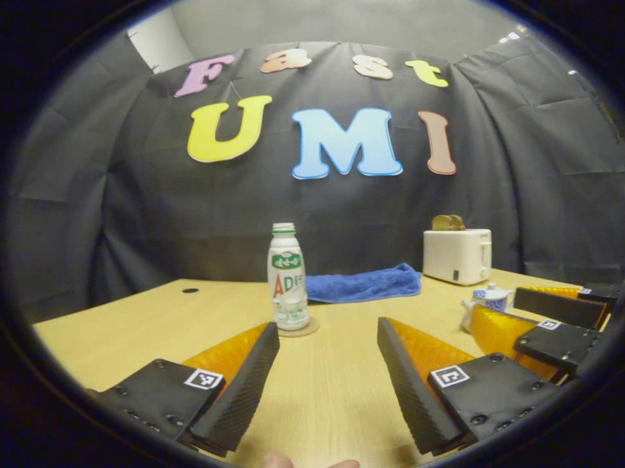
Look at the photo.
I'm wondering whether the bottle is less wide than 5 in.
yes
What's the 3D distance the bottle at pixel (287,290) to the blue cloth at pixel (395,281)? Use inches. A rough figure will do.
Looks like 13 in.
